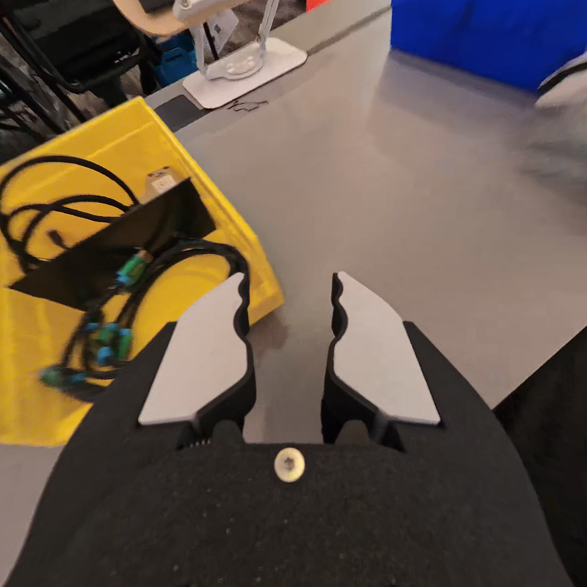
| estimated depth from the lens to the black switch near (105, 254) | 25.4 cm |
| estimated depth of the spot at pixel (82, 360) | 22.3 cm |
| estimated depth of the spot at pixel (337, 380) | 7.0 cm |
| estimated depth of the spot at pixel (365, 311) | 9.7 cm |
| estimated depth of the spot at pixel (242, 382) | 6.9 cm |
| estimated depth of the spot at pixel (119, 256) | 26.4 cm |
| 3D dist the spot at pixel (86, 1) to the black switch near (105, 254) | 169.3 cm |
